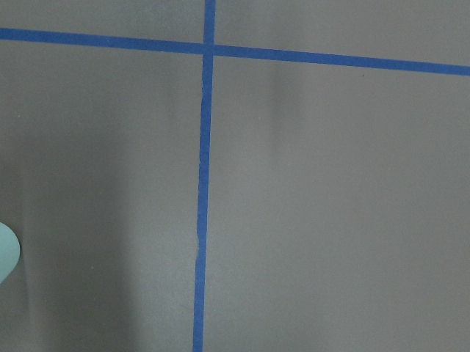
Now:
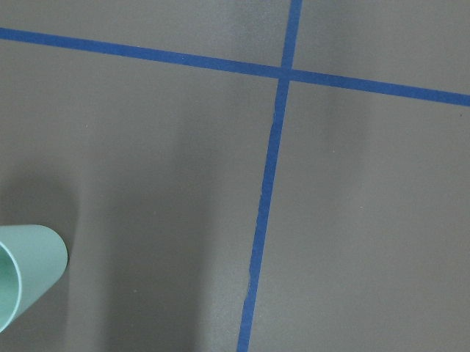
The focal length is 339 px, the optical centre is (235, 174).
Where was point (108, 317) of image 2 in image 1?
[69, 294]
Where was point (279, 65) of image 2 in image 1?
[202, 42]
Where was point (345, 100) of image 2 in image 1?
[265, 69]
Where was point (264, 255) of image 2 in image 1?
[209, 217]
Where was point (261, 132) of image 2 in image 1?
[192, 106]
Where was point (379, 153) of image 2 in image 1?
[299, 115]
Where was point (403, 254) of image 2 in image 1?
[327, 200]
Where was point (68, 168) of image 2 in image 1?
[6, 159]
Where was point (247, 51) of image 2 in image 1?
[170, 30]
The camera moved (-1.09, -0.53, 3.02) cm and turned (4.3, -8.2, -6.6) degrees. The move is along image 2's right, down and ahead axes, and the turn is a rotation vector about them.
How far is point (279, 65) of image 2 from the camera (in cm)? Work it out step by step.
In image 1: (202, 42)
Lens distortion: small
With the camera's turn undone = (202, 42) rotated by (-4.3, 8.2, 6.6) degrees = (264, 71)
Shift in x = 264 − 279 = -15 px
Pixels from centre = 264 − 235 = 29 px
Depth = (focal length × move right − pixels from centre × move ahead) / shift = (339 × (-1.09) − 29 × 3.02) / (-15) = (-369.51 − 87.58) / (-15) = -457.09 / (-15) = 30.5 cm
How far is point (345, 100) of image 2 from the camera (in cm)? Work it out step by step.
In image 1: (265, 69)
Lens distortion: small
With the camera's turn undone = (265, 69) rotated by (-4.3, 8.2, 6.6) degrees = (324, 101)
Shift in x = 324 − 345 = -21 px
Pixels from centre = 324 − 235 = 89 px
Depth = (focal length × move right − pixels from centre × move ahead) / shift = (339 × (-1.09) − 89 × 3.02) / (-21) = (-369.51 − 268.78) / (-21) = -638.29 / (-21) = 30.4 cm
